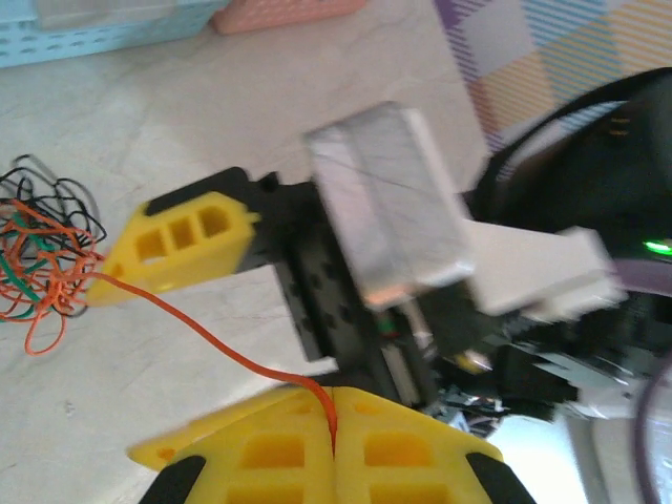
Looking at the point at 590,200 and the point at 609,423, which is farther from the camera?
the point at 609,423

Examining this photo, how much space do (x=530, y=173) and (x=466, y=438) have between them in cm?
11.5

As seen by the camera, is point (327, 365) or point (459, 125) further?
point (459, 125)

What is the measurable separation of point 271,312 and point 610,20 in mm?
542

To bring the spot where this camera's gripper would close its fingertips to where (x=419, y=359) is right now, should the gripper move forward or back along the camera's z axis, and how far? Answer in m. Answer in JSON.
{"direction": "forward", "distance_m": 0.049}

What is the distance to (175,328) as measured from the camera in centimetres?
31.2

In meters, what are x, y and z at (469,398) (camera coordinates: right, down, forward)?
(0.165, 0.171, 0.484)

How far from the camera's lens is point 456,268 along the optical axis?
0.081 meters

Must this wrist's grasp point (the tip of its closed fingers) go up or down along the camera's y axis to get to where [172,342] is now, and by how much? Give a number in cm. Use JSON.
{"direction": "down", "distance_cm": 3.2}

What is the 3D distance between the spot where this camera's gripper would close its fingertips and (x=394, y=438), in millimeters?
25

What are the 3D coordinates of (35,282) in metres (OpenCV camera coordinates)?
(-0.183, 0.018, 0.254)

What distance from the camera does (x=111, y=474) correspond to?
27.6 centimetres

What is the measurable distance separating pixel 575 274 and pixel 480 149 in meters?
0.548

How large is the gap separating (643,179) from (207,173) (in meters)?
0.298

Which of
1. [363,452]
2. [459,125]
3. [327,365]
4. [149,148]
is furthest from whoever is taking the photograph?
[459,125]

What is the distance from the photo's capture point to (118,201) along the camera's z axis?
29.8 cm

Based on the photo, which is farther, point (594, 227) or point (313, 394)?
point (594, 227)

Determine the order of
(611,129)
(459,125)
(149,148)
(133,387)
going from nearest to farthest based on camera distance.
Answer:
(611,129) → (133,387) → (149,148) → (459,125)

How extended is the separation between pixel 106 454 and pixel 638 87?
342 mm

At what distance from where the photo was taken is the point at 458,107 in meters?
0.571

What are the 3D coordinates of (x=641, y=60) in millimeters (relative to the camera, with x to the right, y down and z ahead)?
(382, -237, 502)

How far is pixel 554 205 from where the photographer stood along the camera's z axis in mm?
139

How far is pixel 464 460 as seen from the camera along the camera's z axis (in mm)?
61

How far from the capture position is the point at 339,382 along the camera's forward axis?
141 mm

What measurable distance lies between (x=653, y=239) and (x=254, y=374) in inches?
11.60

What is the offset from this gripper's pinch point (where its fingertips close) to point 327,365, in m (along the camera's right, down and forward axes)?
(-0.004, 0.071, 0.297)

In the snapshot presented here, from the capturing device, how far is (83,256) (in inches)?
10.64
